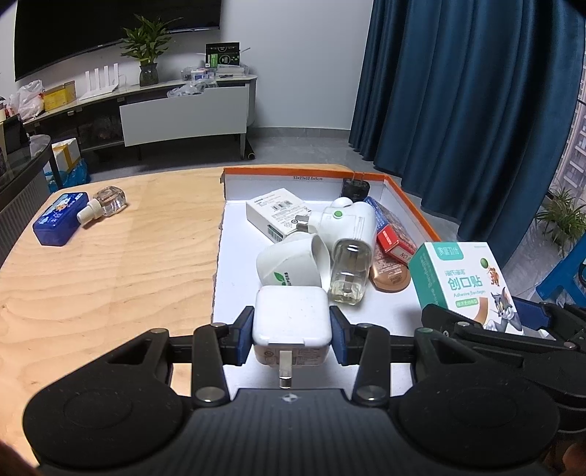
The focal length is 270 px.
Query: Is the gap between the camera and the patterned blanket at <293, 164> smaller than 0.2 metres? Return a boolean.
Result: I can't find the patterned blanket in this picture.
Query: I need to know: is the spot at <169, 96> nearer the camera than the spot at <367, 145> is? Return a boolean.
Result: True
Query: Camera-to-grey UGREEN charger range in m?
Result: The camera can't see the grey UGREEN charger from here.
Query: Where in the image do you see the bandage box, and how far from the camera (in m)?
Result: <462, 282>, 0.157 metres
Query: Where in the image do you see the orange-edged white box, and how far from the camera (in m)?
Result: <407, 205>, 0.316 metres
